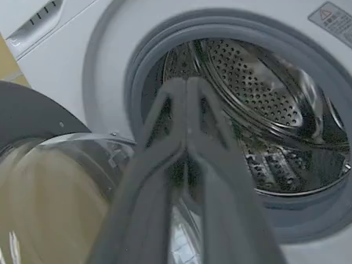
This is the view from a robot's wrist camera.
Straight-line distance, point (321, 7) to point (111, 126)? [cm]

38.3

What's the depth of point (344, 235) in this frame? [cm]

50.8

Camera distance of point (321, 7)? [cm]

35.8

Checking: how far is point (111, 126) from my camera right now? [cm]

63.0

Now determine: point (87, 73) or point (144, 0), which is farther from the camera?

point (87, 73)

Does point (255, 52) fall at a range of less than 110 cm from the camera?

Yes

